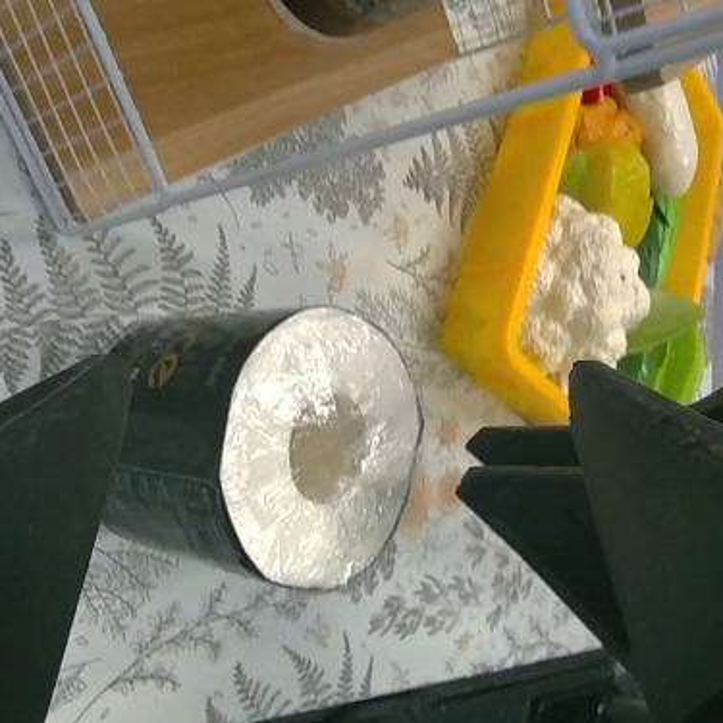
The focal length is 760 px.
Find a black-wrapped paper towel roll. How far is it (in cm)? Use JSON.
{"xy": [272, 440], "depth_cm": 25.0}
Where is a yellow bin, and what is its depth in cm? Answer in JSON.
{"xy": [511, 218], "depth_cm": 47.8}
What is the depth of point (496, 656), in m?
0.51
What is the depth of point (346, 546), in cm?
27.0
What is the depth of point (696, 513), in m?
0.10
